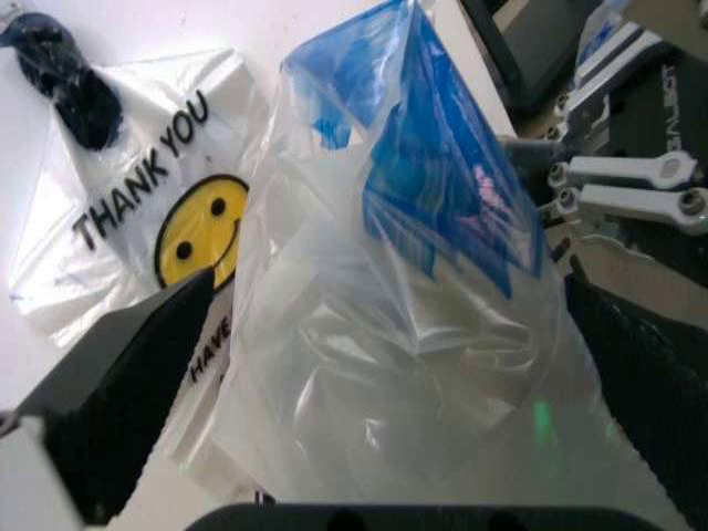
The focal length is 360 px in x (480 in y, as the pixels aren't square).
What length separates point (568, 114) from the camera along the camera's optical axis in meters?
0.169

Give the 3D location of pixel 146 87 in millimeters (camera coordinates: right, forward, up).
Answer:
(-222, 378, 146)

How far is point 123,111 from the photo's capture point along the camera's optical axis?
37.1cm

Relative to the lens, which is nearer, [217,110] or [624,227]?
[624,227]

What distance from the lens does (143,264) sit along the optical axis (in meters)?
0.370

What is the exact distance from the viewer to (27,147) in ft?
1.103

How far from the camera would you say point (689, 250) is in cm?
11.5

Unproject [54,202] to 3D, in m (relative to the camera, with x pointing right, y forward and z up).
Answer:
(-0.287, 0.339, 0.049)

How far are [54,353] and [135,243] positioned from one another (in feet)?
0.358

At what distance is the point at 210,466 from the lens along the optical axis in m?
0.409

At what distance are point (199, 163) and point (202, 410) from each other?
0.209 metres

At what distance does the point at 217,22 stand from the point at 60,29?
151 mm

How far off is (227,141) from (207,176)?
1.50 inches

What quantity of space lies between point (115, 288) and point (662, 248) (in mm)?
417

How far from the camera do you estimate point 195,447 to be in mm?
399

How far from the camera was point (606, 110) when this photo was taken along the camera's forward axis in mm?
155

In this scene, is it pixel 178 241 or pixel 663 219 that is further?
pixel 178 241

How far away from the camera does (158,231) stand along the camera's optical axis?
381 millimetres

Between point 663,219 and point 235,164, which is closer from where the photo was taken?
point 663,219

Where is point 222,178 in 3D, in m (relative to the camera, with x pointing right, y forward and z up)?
(-0.151, 0.411, 0.079)

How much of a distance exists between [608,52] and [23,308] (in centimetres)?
46.3
